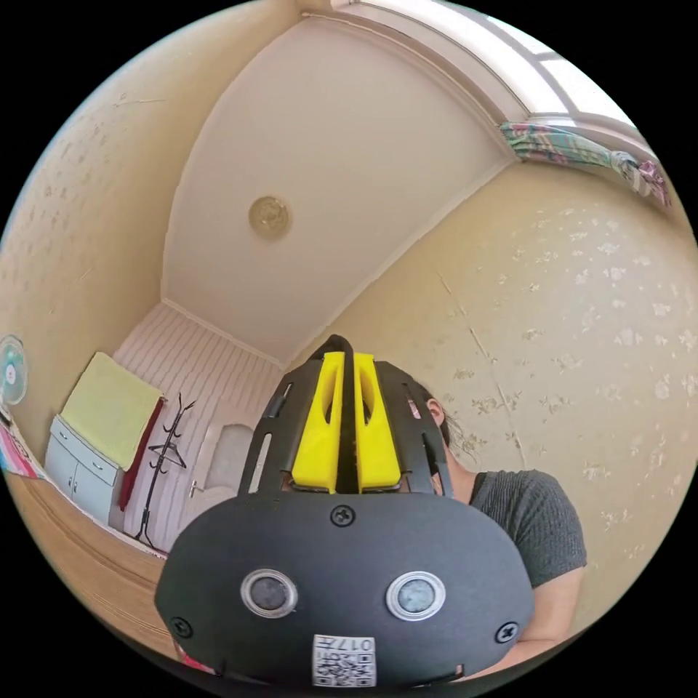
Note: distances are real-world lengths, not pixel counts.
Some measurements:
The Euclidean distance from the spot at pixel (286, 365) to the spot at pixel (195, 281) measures 7 ft.
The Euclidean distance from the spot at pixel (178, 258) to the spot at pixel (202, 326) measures 4 ft.
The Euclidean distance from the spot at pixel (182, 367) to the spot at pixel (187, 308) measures 3 ft.
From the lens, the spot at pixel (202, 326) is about 9 ft away.
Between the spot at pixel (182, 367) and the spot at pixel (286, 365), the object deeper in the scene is the spot at pixel (286, 365).
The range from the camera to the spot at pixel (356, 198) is 4 ft.
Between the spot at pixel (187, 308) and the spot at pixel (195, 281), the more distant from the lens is the spot at pixel (187, 308).
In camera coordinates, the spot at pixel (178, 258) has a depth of 6 ft.
